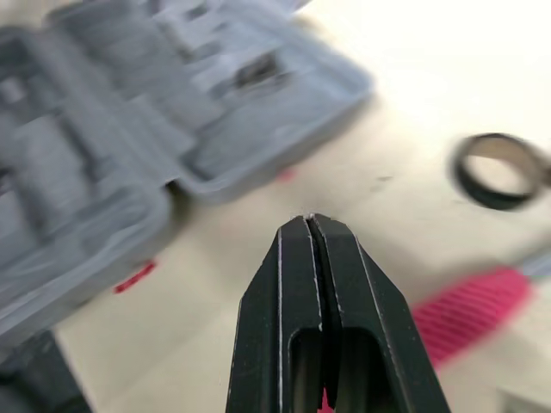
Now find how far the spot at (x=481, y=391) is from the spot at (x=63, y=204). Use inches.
~7.2 inches
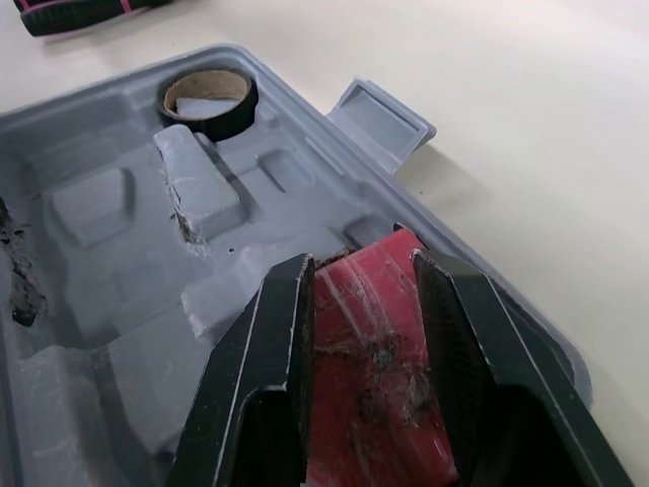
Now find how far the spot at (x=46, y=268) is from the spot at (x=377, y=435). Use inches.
~4.6 inches
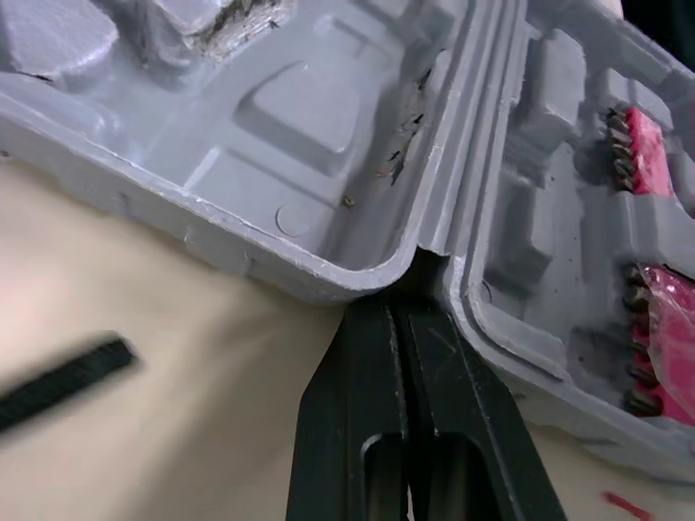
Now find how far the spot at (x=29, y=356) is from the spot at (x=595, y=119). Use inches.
~7.4 inches
